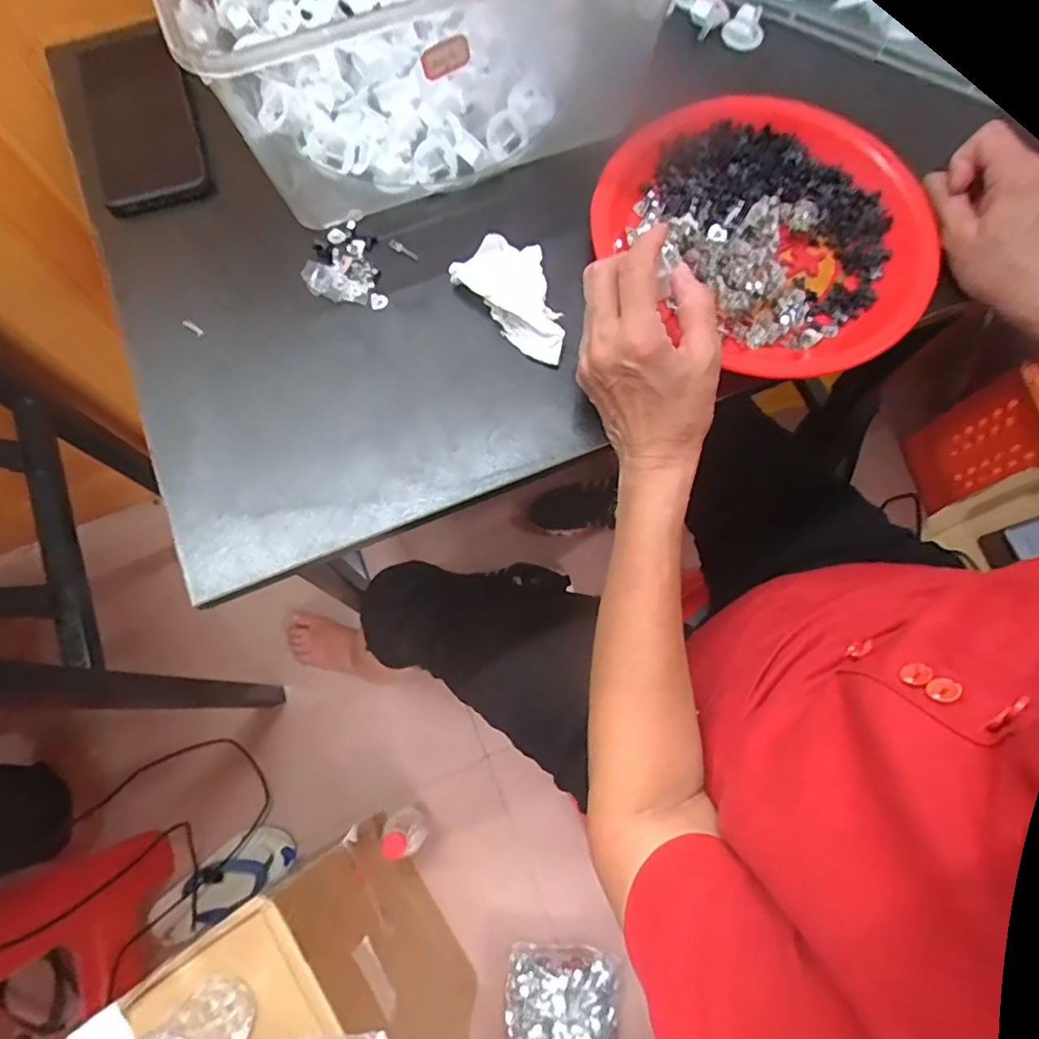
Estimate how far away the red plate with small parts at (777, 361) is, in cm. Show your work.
Edges: (589, 236), (940, 236)
True span ≈ 24.4 cm
Span in pixels = 940 - 589 = 351 px
Focal length ≈ 590 px
Distance = focal length * true span / span in pixels = 590 * 24.4 / 351 = 41.0 cm
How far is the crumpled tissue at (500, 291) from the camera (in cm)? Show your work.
Edges: (457, 262), (557, 366)
True span ≈ 10.2 cm
Span in pixels = sqrt((557 - 457)^2 + (366 - 262)^2) = 144 px
Distance = focal length * true span / span in pixels = 590 * 10.2 / 144 = 41.8 cm
